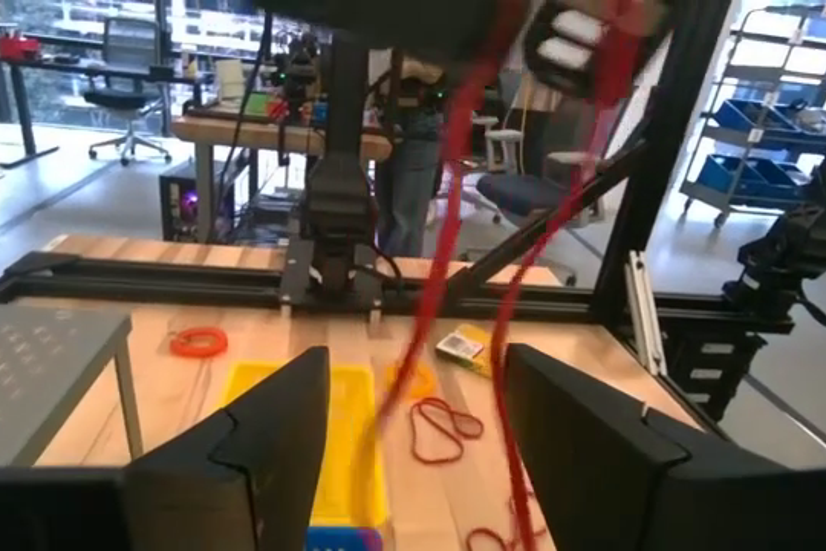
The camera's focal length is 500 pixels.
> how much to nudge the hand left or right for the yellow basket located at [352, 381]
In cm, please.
left by 3.2 cm
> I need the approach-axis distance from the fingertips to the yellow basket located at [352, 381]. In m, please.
0.263 m
